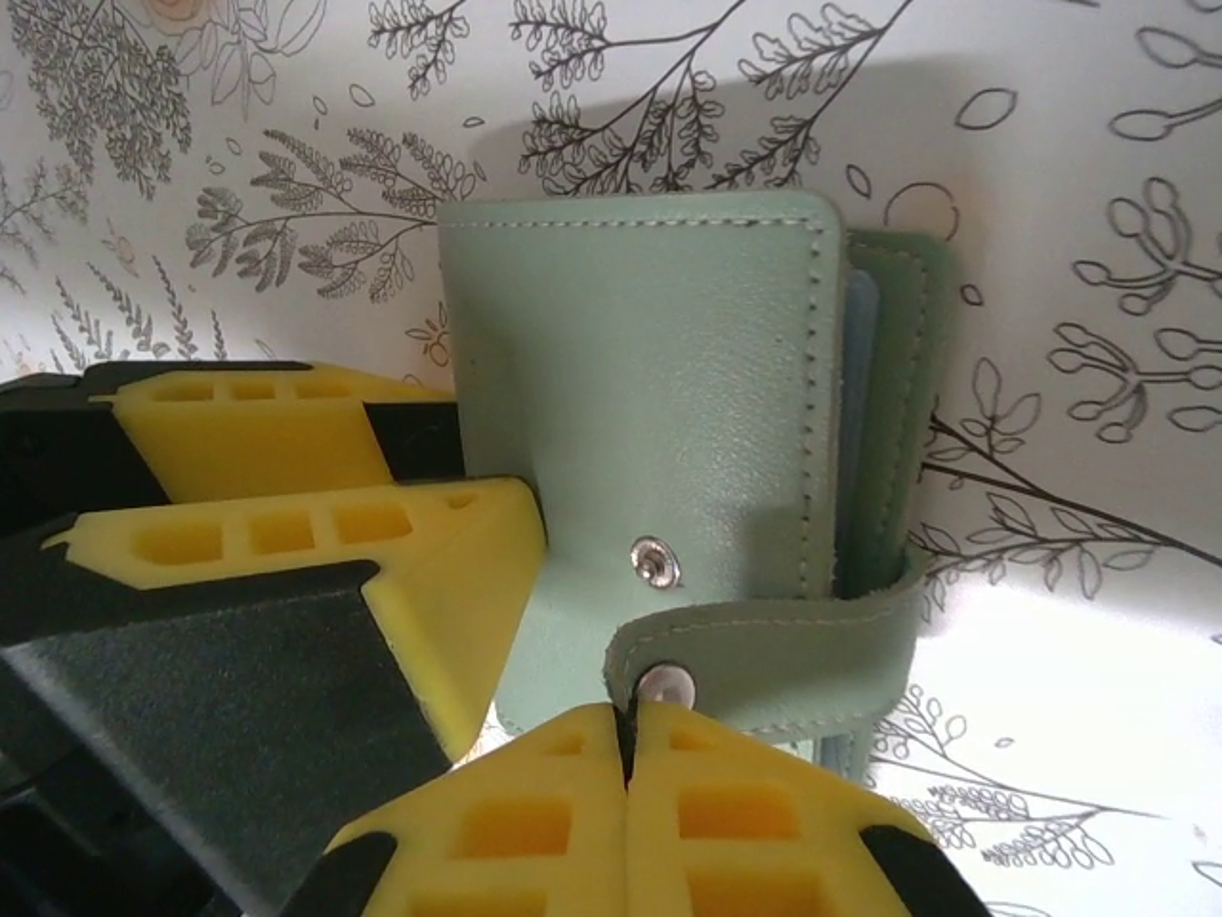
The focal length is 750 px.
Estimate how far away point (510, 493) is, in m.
0.120
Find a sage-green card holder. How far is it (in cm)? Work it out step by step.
Pixel: (652, 344)
Edges: (654, 667), (703, 196)
Size in the image = sqrt((703 - 654)^2 + (667 - 196)^2) = 474 px
Actual size ≈ 5.8 cm
Depth = focal length * actual size / size in the image = 750 * 5.8 / 474 = 9.2 cm
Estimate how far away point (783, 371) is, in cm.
9.0
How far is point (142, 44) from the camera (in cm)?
17.7
